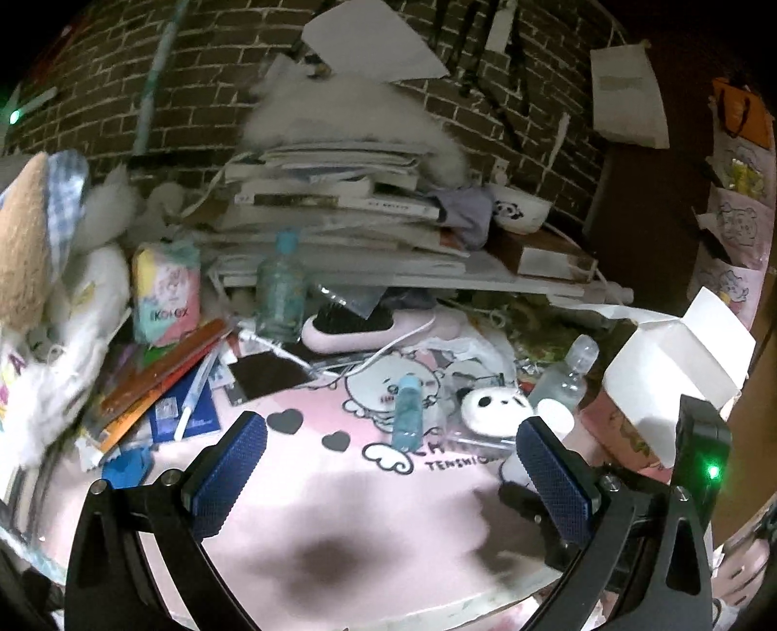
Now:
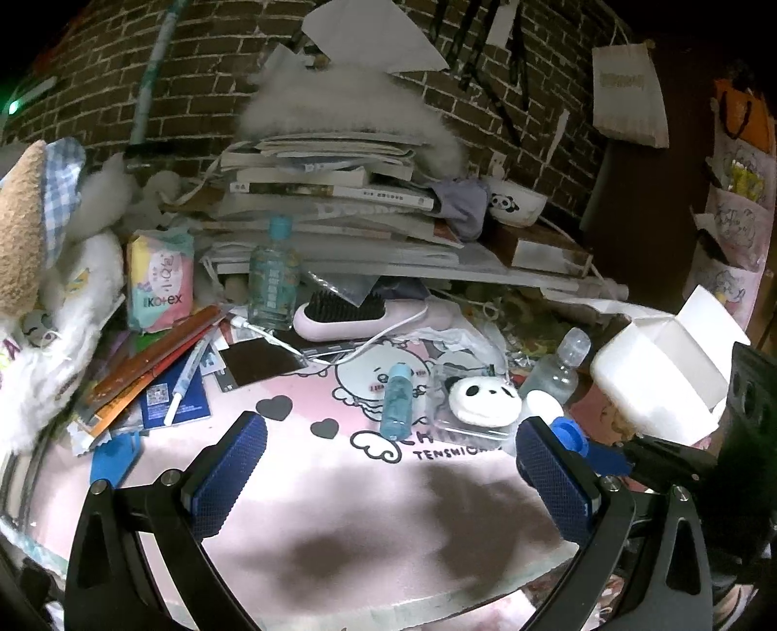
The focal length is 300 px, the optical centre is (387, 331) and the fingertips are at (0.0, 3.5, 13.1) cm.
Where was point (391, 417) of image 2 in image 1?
[402, 428]
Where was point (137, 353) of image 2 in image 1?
[145, 367]
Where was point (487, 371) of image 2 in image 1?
[497, 380]
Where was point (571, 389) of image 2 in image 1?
[580, 396]
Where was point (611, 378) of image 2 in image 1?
[620, 384]
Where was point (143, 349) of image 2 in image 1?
[150, 363]
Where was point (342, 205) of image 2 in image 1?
[348, 215]
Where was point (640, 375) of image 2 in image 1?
[648, 379]
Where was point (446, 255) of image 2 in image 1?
[452, 264]
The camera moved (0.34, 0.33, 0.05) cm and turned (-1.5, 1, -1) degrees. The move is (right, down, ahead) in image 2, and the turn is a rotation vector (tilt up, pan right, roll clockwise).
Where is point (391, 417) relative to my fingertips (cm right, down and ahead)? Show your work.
Match in image 1: (402, 428)
Lens distortion: small
With the camera's turn undone = (402, 428) rotated by (1.5, -1, 1) degrees = (395, 420)
Shift in x = 395 - 391 = 4 px, too small to triangulate
Depth: about 21.8 cm
Right of the camera: about 0.3 cm
Down from the camera: about 6.5 cm
Offset = (right, down, depth) - fingertips = (0.3, 6.5, 21.8) - (0.0, 3.5, 13.1) = (0.3, 3.0, 8.7) cm
Between the fingers? no
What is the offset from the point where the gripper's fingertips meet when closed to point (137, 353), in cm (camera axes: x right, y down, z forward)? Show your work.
Match in image 1: (145, 367)
Lens distortion: too large to triangulate
Depth: about 18.4 cm
Right of the camera: about -20.8 cm
Down from the camera: about 1.8 cm
Offset = (right, down, depth) - fingertips = (-20.8, 1.8, 18.4) - (0.0, 3.5, 13.1) = (-20.8, -1.7, 5.3) cm
Between the fingers? no
